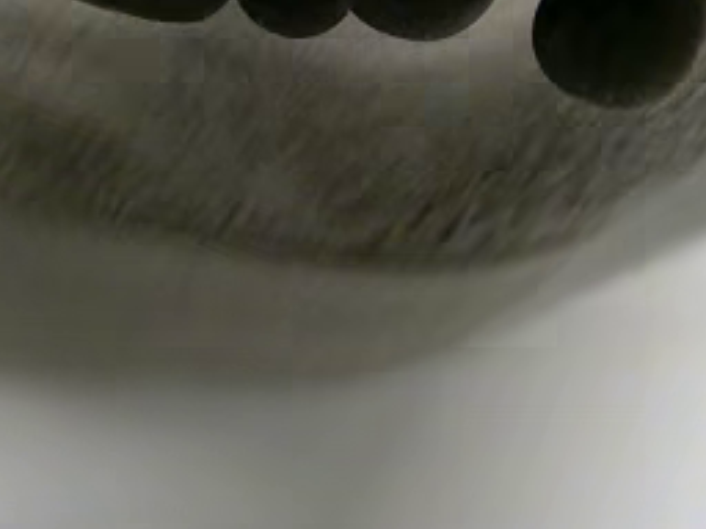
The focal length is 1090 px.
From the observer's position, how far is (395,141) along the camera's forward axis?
17.3 cm

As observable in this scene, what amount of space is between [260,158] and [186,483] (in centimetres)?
5.1

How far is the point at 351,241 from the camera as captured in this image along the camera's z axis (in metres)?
0.16

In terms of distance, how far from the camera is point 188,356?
14.2 centimetres

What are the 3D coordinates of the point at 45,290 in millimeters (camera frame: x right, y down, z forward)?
(-39, 3, 138)

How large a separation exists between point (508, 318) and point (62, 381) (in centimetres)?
7.0

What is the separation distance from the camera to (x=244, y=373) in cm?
14.4

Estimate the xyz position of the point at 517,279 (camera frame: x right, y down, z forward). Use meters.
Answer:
(0.026, 0.002, 0.175)

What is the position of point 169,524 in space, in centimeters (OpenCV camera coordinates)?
(-2.1, 3.0, 12.9)

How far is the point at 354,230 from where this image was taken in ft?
0.54

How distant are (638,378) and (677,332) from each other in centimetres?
1.5

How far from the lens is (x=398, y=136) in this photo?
6.84 inches

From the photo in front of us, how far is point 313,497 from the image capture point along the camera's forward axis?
0.14 metres

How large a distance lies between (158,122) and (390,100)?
40 mm

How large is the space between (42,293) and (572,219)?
0.09 metres

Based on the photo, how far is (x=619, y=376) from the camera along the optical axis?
173mm

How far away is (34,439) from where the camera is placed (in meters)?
0.13
